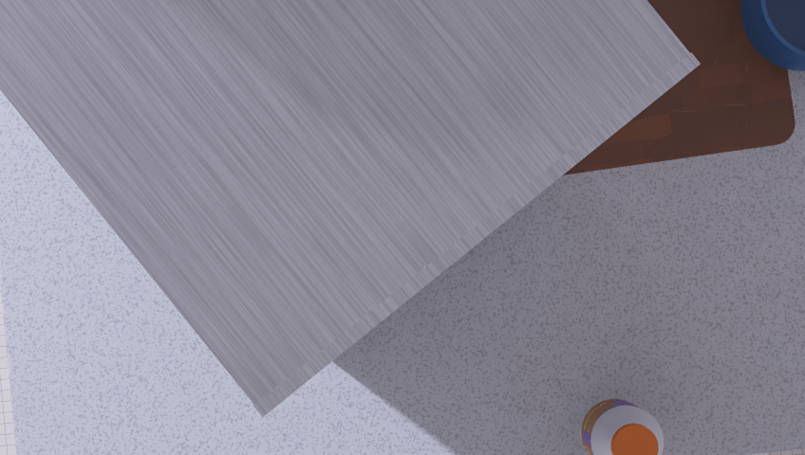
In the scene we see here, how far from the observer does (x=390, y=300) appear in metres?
0.822

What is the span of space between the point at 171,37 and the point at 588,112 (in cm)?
17.2

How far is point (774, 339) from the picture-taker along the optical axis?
1.478m

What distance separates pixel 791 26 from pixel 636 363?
0.270m

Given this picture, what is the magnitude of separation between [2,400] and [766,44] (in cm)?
122.7

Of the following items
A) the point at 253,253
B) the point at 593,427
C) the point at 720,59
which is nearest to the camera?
the point at 253,253

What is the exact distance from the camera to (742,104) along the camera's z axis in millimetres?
1481

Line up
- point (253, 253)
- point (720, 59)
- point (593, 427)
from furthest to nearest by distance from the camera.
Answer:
point (720, 59) > point (593, 427) > point (253, 253)

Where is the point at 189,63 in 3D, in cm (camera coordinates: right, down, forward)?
(-8.6, -6.6, 82.5)

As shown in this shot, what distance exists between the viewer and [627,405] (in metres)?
1.393

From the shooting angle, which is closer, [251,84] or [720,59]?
[251,84]

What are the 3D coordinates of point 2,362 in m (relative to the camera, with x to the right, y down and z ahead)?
(-0.467, 0.158, 2.374)

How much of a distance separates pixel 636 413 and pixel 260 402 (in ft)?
1.940

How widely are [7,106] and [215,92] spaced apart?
27.13 inches

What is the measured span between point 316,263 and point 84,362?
68.6 cm

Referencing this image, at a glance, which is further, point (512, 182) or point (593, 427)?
point (593, 427)

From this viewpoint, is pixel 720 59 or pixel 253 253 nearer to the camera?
pixel 253 253

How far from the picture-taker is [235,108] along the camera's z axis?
0.824m

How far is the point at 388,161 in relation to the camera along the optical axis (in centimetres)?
82.4

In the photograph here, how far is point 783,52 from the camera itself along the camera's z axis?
1425mm

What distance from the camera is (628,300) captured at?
4.849ft

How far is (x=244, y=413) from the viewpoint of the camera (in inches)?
58.07

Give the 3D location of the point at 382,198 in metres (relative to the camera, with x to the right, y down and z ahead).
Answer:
(-0.008, -0.012, 0.824)
